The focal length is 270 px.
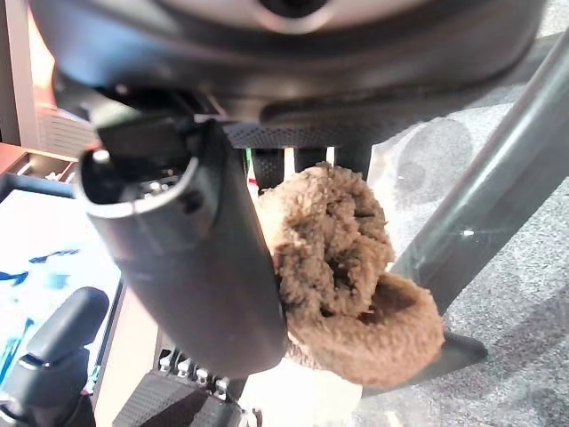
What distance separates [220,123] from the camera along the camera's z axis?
6.1cm

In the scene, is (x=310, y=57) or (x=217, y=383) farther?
(x=217, y=383)

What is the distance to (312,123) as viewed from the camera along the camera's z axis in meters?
0.066

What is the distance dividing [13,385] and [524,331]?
2.183ft

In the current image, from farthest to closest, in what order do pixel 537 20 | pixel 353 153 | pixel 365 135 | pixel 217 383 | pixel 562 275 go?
1. pixel 562 275
2. pixel 217 383
3. pixel 353 153
4. pixel 365 135
5. pixel 537 20

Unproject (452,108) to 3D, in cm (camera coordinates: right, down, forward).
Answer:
(3.8, -2.5, 6.0)

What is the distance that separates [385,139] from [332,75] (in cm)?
3.1

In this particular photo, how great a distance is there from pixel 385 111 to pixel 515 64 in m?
0.026

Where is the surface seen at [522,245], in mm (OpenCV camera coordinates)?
(444, 44, 499)

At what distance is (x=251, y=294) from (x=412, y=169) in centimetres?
76.9

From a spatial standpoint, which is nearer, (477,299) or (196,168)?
(196,168)

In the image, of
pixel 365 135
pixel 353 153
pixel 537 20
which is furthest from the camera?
pixel 353 153

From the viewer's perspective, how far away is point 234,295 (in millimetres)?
69

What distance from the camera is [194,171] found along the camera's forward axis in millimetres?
52

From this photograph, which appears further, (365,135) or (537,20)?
(365,135)

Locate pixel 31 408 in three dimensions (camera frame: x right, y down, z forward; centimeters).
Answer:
(-12.0, 8.9, 12.5)

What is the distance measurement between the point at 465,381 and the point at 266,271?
67.9 cm

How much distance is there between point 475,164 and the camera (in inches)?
9.41

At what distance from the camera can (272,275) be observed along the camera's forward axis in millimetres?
78

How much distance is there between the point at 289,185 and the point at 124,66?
51mm

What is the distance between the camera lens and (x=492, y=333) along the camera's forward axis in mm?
518

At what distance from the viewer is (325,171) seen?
83 millimetres

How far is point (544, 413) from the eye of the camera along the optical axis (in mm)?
424
